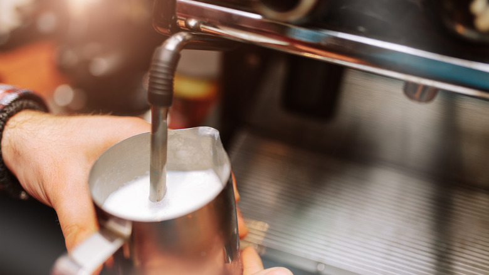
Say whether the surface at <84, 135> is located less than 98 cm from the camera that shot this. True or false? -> true
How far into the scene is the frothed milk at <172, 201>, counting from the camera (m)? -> I'd estimate 0.334 m.
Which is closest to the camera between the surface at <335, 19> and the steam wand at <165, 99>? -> It's the steam wand at <165, 99>.
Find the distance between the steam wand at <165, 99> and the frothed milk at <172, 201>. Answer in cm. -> The distance is about 8.9 cm.
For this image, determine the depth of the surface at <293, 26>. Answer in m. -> Around 0.342 m.
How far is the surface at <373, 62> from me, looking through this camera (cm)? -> The camera is 33.8 cm from the surface at <373, 62>.
